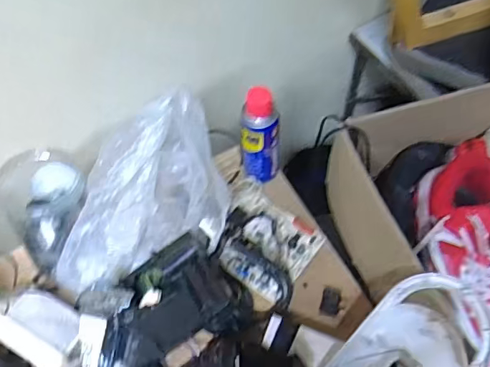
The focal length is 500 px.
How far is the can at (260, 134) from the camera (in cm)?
69.0
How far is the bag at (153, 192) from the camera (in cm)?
62.2
